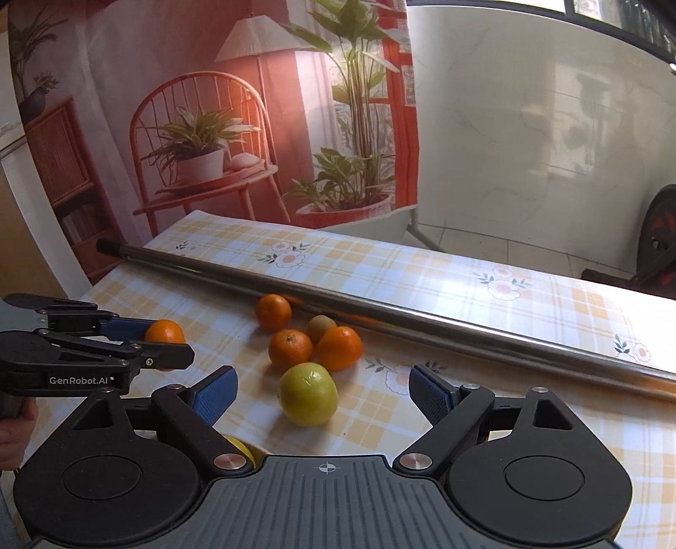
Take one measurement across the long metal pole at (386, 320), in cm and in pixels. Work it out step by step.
Actual size ≈ 2.7 cm
Endpoints: (383, 333), (390, 304)
Size in pixels = √((390 - 383)² + (333 - 304)²) = 30 px
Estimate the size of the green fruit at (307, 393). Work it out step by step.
Actual size ≈ 4.6 cm
Endpoints: (295, 365), (320, 424)
Size in pixels = √((320 - 295)² + (424 - 365)²) = 64 px
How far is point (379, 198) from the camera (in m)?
1.042
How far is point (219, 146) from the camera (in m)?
0.790
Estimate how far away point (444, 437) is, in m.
0.065
